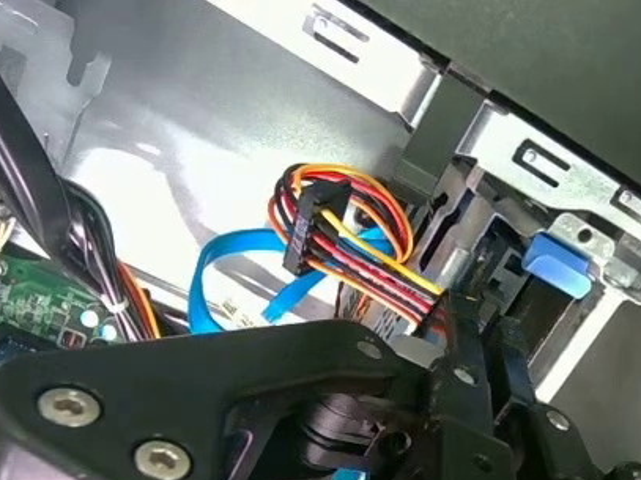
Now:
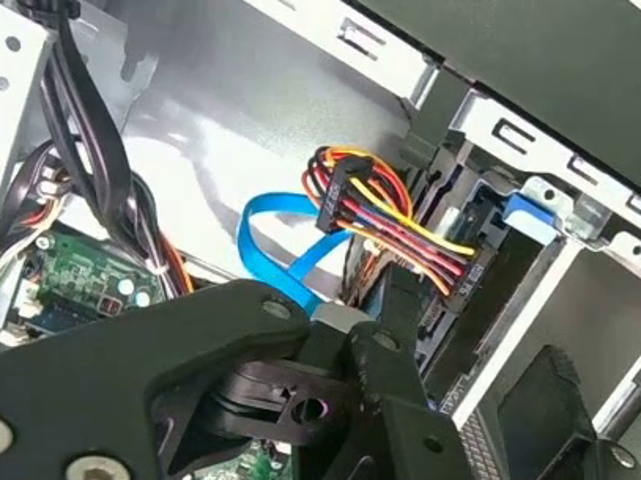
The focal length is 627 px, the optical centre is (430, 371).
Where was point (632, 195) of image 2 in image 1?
out of view
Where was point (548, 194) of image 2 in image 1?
[584, 234]
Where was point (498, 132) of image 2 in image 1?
[521, 158]
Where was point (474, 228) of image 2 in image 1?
[485, 273]
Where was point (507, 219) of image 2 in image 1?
[529, 265]
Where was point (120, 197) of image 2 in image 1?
[60, 224]
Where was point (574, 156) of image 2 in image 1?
[620, 189]
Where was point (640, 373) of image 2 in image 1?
out of view
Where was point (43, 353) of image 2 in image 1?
on the gripper
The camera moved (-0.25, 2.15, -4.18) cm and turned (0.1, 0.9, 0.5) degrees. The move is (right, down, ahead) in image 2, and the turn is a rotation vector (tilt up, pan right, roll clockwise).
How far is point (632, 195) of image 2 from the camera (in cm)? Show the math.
Same point in image 1: out of view, so can't triangulate
Depth by eye ≈ 18.3 cm
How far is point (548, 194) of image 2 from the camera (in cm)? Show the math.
Same point in image 1: (584, 234)
Lens distortion: small
Without the rotation = (584, 234) rotated by (-0.1, -0.9, -0.5) degrees = (572, 234)
Parallax in y = 234 − 194 = 40 px
Pixels from centre = 234 − 371 = -137 px
Depth = (focal length × move down − pixels from centre × move ahead) ÷ parallax = (627 × 2.15 − (-137) × (-4.18)) ÷ 40 = (1348.05 − 572.66) ÷ 40 = 775.39 ÷ 40 = 19.4 cm
